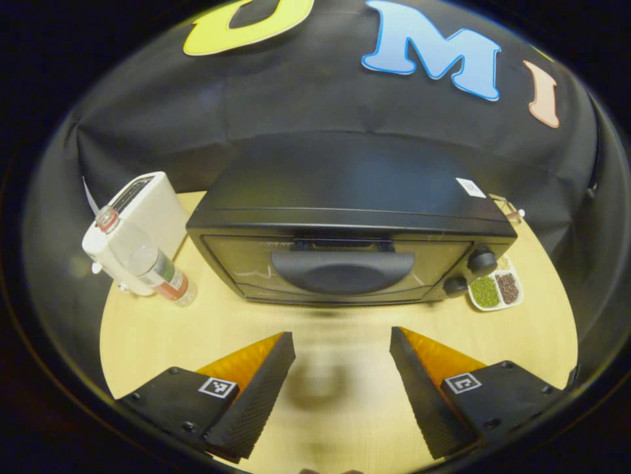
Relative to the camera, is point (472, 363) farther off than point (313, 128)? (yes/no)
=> No.
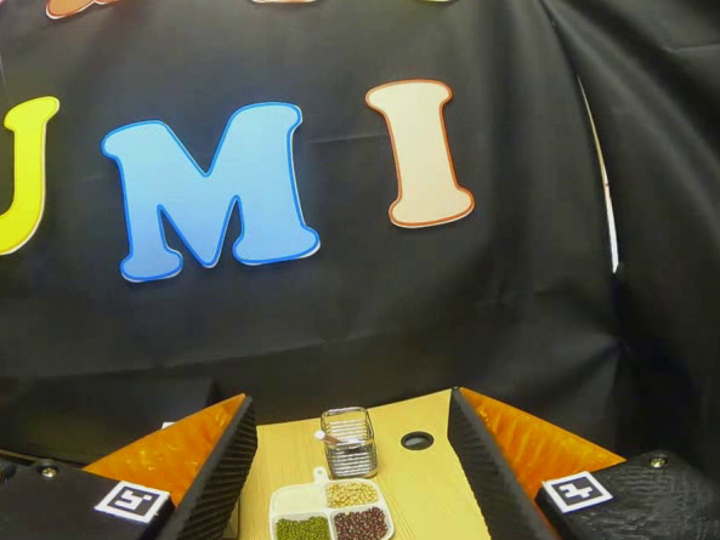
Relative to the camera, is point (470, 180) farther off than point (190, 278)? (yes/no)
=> Yes.
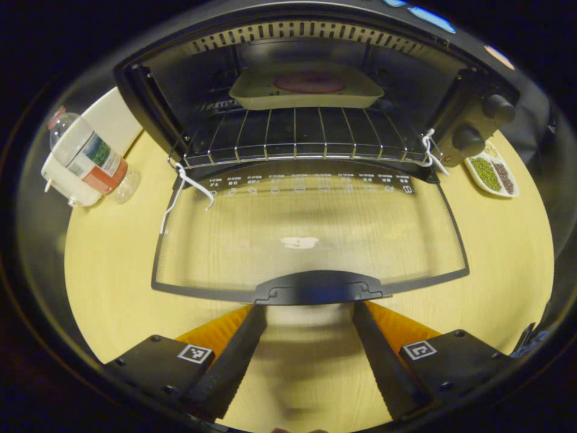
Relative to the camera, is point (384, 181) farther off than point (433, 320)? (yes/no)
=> Yes.
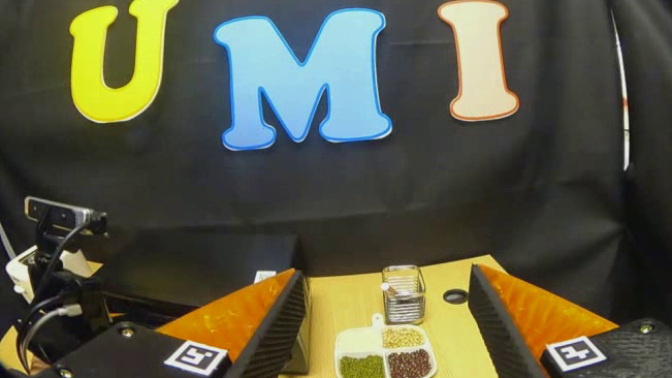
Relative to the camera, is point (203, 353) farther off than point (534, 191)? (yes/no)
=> No.
